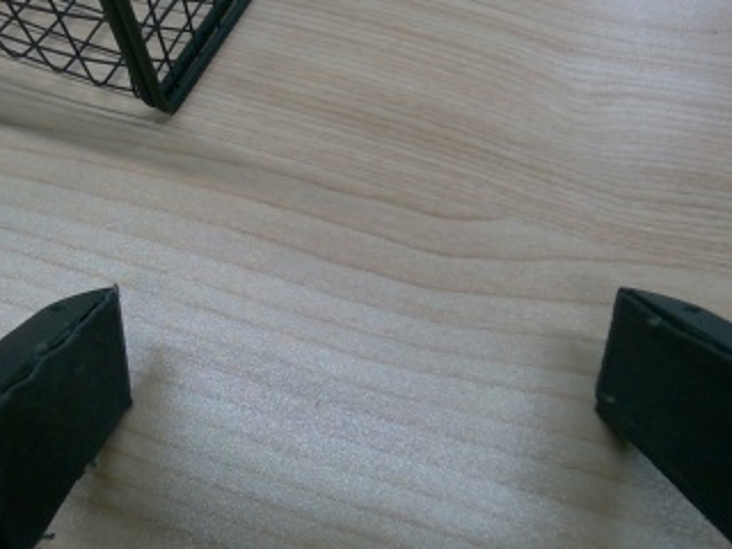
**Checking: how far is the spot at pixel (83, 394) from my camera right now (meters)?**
About 0.067m

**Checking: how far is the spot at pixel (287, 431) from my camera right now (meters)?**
About 0.093m

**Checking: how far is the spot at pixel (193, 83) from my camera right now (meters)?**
About 0.130m

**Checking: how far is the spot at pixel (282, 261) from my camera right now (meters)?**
About 0.109m

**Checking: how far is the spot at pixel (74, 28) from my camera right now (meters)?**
About 0.137m

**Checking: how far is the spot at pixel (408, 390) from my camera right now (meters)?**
About 0.098m

